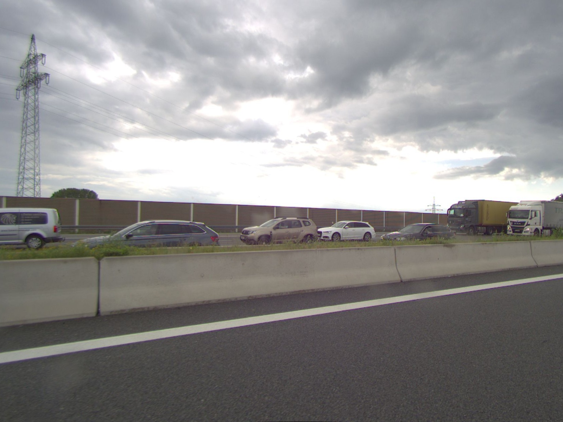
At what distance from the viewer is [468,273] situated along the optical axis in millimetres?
8687

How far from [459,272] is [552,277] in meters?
2.25

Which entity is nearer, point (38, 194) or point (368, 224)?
point (368, 224)

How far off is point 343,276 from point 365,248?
35.1 inches

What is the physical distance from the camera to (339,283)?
694 cm

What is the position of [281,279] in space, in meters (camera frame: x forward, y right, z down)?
(6.50, 0.01, 1.24)

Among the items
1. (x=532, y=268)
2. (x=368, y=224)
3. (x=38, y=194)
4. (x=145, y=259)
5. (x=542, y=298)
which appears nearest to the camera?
(x=145, y=259)

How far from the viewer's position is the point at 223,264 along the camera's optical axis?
607 cm

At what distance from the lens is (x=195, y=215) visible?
36.8 meters

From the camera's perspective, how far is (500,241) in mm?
10087

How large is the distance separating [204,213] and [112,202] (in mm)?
8642

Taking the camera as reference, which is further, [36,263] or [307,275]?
[307,275]

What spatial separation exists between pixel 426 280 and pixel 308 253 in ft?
9.84

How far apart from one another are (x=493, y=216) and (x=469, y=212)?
16.0 ft

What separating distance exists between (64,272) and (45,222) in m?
14.0

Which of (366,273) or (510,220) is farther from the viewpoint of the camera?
(510,220)

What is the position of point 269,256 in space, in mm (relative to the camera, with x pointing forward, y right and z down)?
(6488, -222, 820)

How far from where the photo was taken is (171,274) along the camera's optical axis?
565cm

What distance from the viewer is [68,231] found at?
56.1 ft

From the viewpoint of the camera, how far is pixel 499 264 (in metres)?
9.65

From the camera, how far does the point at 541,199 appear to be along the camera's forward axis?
3724cm

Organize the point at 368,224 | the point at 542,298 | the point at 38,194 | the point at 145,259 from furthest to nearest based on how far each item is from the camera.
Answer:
the point at 38,194, the point at 368,224, the point at 542,298, the point at 145,259

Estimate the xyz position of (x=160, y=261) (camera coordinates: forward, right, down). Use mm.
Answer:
(5618, -1910, 776)
